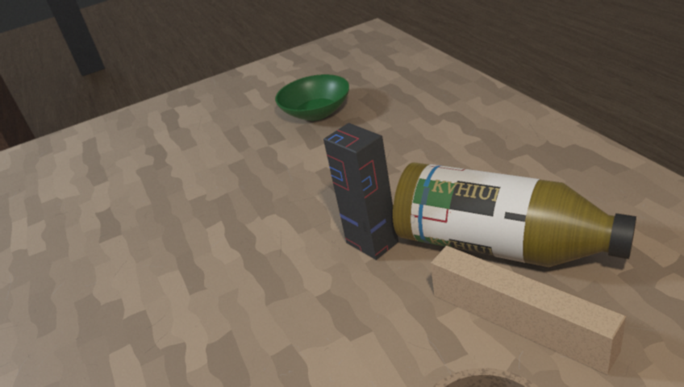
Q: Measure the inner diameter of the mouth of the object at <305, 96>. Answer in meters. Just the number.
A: 0.081
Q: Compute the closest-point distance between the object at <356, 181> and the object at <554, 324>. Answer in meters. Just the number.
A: 0.059
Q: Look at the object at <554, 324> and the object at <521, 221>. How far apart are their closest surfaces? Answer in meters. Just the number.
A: 0.015
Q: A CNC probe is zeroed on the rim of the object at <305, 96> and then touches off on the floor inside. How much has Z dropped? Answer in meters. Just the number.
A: 0.021
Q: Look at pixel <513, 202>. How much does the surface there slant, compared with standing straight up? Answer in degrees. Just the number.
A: 60
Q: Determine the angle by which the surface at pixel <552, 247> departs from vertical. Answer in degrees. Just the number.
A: 7
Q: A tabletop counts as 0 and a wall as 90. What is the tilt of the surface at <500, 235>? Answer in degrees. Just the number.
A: 77
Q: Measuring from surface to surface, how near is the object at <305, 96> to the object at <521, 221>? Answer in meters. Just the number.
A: 0.180
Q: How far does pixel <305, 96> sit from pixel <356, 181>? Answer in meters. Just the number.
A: 0.294
